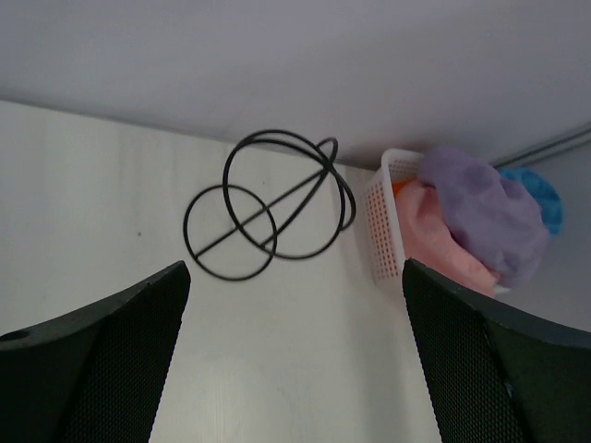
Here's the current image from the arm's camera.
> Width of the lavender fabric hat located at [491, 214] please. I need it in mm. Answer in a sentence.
The span of the lavender fabric hat located at [491, 214] from edge to edge is 118mm.
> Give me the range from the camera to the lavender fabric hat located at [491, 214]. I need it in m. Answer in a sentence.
Relative to the camera, the lavender fabric hat located at [491, 214] sits at a depth of 0.504m.
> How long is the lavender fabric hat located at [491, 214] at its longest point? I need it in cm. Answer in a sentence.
Measured along its longest side, the lavender fabric hat located at [491, 214] is about 24.4cm.
